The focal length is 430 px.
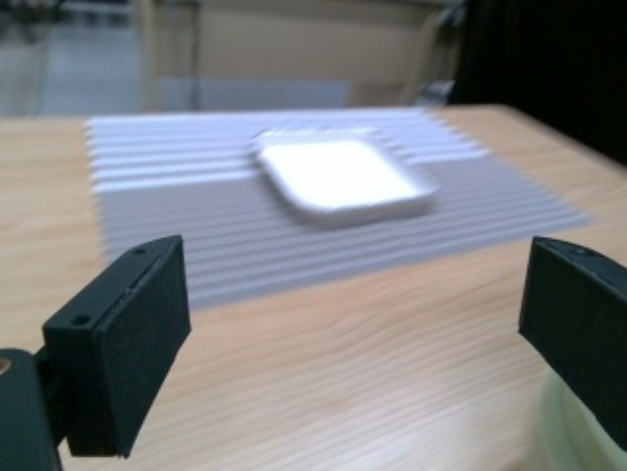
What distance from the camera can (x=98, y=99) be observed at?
2.037 meters

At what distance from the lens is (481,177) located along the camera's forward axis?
0.479 metres

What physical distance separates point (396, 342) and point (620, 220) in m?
0.339

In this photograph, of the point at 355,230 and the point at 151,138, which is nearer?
the point at 355,230

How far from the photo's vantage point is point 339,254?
0.328 metres

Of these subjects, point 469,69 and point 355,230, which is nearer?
point 355,230

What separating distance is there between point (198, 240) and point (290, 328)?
0.105 metres

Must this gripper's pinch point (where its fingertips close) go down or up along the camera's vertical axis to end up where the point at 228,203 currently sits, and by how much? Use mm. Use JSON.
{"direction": "up", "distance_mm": 35}

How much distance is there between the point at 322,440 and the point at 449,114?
55.1 cm

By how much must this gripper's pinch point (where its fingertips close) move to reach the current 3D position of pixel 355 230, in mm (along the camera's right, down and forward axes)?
(25, -12, 244)

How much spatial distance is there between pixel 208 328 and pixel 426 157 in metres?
0.347

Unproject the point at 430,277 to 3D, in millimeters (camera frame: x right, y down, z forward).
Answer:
(89, 32, 323)

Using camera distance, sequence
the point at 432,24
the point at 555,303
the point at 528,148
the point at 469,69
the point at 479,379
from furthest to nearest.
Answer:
the point at 432,24
the point at 469,69
the point at 528,148
the point at 479,379
the point at 555,303

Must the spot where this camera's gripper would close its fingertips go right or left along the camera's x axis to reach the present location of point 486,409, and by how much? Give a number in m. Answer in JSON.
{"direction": "right", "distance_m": 0.087}

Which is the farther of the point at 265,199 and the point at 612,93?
the point at 612,93

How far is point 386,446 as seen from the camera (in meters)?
0.212

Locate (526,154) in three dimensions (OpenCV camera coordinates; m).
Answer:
(0.282, -0.108, 0.559)

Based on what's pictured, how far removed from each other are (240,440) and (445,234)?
0.247 metres

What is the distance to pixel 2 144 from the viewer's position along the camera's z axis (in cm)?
38.4

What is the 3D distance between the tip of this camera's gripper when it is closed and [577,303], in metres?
0.053

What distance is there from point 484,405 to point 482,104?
148.8cm

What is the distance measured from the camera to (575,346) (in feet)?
0.255

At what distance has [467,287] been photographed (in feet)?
1.050

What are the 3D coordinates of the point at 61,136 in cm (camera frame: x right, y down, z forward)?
(-24.5, -9.6, 41.3)

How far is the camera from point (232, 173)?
40.2 centimetres

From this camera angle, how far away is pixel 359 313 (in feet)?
0.926

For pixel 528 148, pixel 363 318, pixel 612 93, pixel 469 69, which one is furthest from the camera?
pixel 469 69
